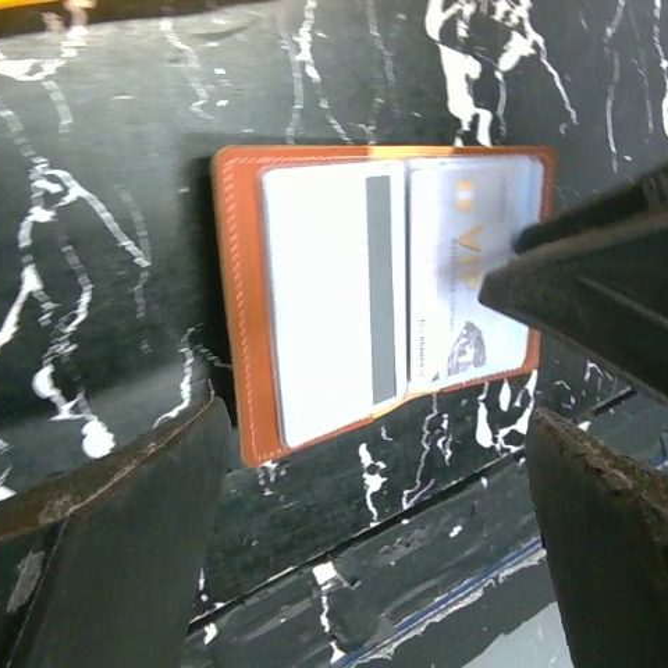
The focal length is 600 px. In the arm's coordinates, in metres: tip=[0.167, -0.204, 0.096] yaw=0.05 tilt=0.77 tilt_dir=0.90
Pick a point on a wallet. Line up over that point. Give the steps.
Wallet: pixel (365, 230)
Spot straight below the gripper: (264, 335)
Error right in the image: about 0.040 m
Error up in the image: about 0.033 m
Image right, in the arm's axes = (cos(yaw), sin(yaw)) = (cos(0.05), sin(0.05)) = (0.999, 0.050)
Image up, in the arm's axes = (-sin(yaw), cos(yaw)) = (-0.050, 0.999)
Move = error right * image right + error up * image up = 0.040 * (0.999, 0.050) + 0.033 * (-0.050, 0.999) = (0.038, 0.035) m
New position = tip + move = (0.167, -0.204) + (0.038, 0.035) = (0.205, -0.169) m
Distance to move = sqrt(0.038^2 + 0.035^2) = 0.052 m
Lined up to begin with (within 0.02 m)? 0.052 >= 0.02, so no
